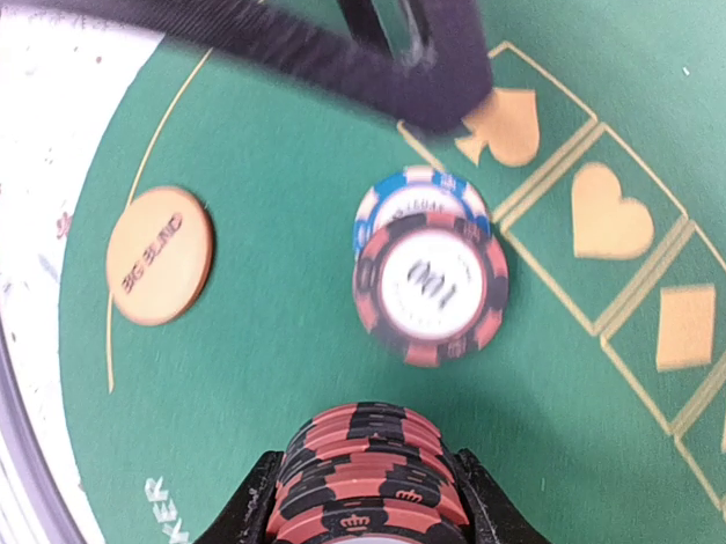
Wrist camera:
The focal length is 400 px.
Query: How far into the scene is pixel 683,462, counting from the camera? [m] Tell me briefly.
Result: The depth is 0.089 m.
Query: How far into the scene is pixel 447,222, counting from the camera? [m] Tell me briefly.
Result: The depth is 0.101 m.
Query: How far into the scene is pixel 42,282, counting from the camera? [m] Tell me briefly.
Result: The depth is 0.146 m.
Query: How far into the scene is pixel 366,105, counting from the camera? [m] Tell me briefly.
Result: The depth is 0.056 m.
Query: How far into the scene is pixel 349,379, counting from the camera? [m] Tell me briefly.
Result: The depth is 0.113 m.
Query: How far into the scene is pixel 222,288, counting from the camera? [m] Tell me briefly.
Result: The depth is 0.124 m.
